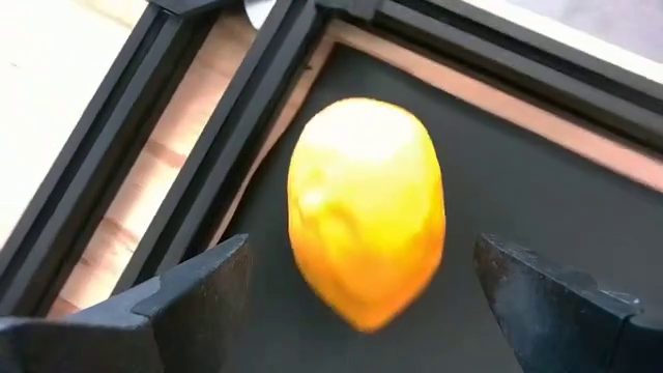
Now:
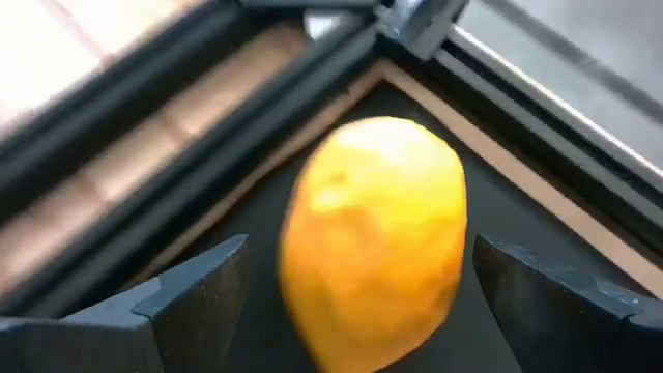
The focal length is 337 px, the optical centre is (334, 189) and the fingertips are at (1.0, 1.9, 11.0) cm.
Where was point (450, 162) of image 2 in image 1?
[414, 135]
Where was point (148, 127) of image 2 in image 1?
[139, 158]
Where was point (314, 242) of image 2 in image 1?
[313, 235]
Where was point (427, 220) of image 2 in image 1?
[400, 197]
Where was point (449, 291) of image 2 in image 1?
[436, 242]
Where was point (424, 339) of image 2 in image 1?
[425, 280]
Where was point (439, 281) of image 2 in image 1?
[424, 239]
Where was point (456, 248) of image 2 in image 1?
[433, 205]
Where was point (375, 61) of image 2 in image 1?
[325, 27]
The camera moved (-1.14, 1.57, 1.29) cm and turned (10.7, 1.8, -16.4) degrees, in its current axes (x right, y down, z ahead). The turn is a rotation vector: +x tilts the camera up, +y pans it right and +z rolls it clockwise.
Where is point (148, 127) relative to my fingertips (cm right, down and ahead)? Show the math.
Same point in image 1: (139, 158)
Lens distortion: small
Corrected for the turn = (139, 158) rotated by (-10.7, -1.8, 16.4) degrees = (136, 165)
Parallax in y = 165 − 127 = 38 px
Pixels from centre = 165 − 189 = -24 px
Depth = (focal length × move down − pixels from centre × move ahead) ÷ parallax = (337 × 1.57 − (-24) × 1.29) ÷ 38 = (529.09 − (-30.96)) ÷ 38 = 560.05 ÷ 38 = 14.7 cm
Right of the camera = (x − centre x) × depth ÷ focal length = (148 − 334) × 14.7 ÷ 337 = -8.1 cm
Down from the camera = (y − centre y) × depth ÷ focal length = (127 − 189) × 14.7 ÷ 337 = -2.7 cm
Offset = (right, down, depth) − fingertips = (-8.1, -2.7, 14.7) − (1.0, 1.9, 11.0) = (-9.1, -4.6, 3.7) cm
Is that point where the fingertips would close? no
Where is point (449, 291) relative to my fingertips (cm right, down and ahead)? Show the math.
Same point in image 1: (436, 242)
Lens distortion: small
Corrected for the turn = (436, 242) rotated by (-10.7, -1.8, 16.4) degrees = (401, 335)
Parallax in x = 401 − 449 = -48 px
Pixels from centre = 401 − 334 = 67 px
Depth = (focal length × move right − pixels from centre × move ahead) ÷ parallax = (337 × (-1.14) − 67 × 1.29) ÷ (-48) = (-384.18 − 86.43) ÷ (-48) = -470.61 ÷ (-48) = 9.8 cm
Right of the camera = (x − centre x) × depth ÷ focal length = (449 − 334) × 9.8 ÷ 337 = 3.3 cm
Down from the camera = (y − centre y) × depth ÷ focal length = (291 − 189) × 9.8 ÷ 337 = 3.0 cm
Offset = (right, down, depth) − fingertips = (3.3, 3.0, 9.8) − (1.0, 1.9, 11.0) = (2.3, 1.1, -1.2) cm
Is that point where the fingertips would close? maybe
